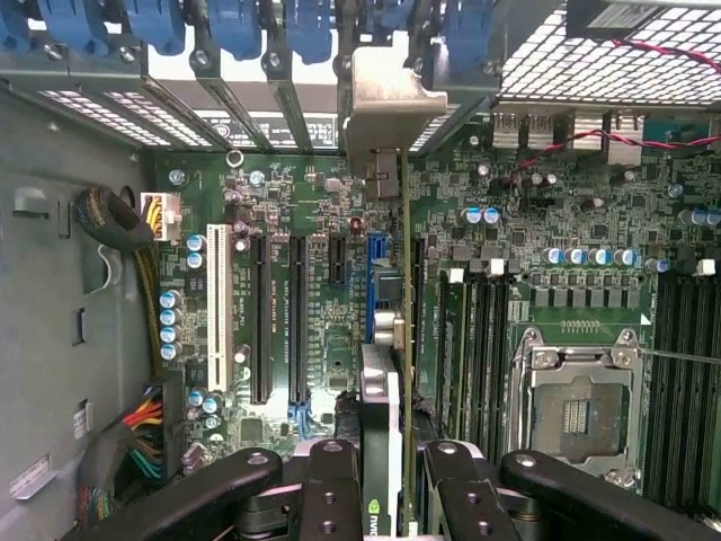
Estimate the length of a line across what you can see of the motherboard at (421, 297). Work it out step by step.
Actual size ≈ 27.4 cm
Opposite edges: (163, 280), (656, 313)
Size in the image = √((656 − 163)² + (313 − 280)²) = 494 px
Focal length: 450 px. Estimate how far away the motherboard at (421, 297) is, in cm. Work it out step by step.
Depth = focal length × actual size ÷ size in the image = 450 × 27.4 ÷ 494 = 25.0 cm
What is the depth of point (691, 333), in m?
0.248
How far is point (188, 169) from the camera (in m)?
0.232
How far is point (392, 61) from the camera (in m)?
0.125
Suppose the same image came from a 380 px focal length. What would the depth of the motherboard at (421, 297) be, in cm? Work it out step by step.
Depth = focal length × actual size ÷ size in the image = 380 × 27.4 ÷ 494 = 21.1 cm
